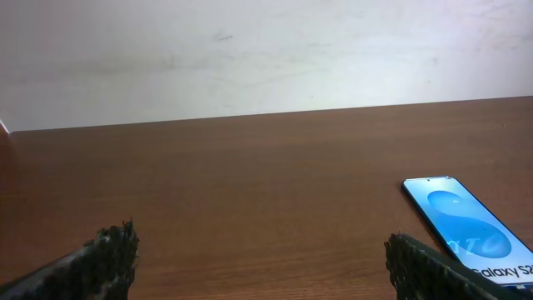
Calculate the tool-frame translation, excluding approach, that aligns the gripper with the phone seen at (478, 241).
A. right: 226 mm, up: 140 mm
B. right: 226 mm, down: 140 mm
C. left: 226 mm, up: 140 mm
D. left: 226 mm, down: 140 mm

B

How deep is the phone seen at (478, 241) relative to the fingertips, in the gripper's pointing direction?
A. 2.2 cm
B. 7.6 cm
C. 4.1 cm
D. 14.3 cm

D

